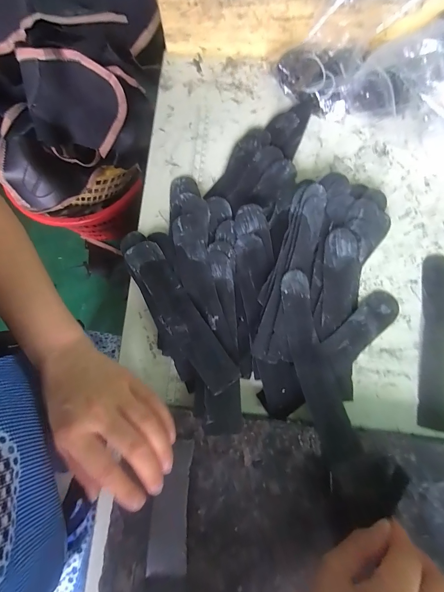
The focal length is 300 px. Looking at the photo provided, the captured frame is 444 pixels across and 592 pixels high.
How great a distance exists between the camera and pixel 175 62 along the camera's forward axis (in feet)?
1.311

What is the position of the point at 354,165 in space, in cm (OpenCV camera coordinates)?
(16.7, -16.9, 37.1)

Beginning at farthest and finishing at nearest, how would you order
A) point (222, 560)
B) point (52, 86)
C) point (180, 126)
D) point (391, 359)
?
1. point (52, 86)
2. point (180, 126)
3. point (391, 359)
4. point (222, 560)

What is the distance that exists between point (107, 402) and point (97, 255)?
39.53 inches

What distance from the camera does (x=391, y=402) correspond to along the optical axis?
0.330 metres

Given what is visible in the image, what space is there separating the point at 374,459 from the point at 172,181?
1.207 feet

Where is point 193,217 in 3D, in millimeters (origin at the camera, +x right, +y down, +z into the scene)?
(-35, -97, 347)

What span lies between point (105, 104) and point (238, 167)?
47.4 centimetres

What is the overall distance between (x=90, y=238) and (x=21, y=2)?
0.697 m

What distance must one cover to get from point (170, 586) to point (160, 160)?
44.1 centimetres

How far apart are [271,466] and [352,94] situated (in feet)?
1.444

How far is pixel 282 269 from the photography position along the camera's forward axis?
12.70 inches

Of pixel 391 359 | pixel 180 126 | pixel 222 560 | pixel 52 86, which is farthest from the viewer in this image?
pixel 52 86

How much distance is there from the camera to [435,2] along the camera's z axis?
331mm

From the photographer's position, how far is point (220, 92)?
1.285 feet

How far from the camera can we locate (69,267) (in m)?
1.130

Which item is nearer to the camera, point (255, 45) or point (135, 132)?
point (255, 45)

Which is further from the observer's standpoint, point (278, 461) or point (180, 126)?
point (180, 126)

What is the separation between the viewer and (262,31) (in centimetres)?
36.6

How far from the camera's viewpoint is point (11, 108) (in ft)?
1.943

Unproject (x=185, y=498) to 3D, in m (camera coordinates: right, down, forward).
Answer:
(-0.034, 0.180, 0.286)

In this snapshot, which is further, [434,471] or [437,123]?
[437,123]

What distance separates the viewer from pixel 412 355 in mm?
337
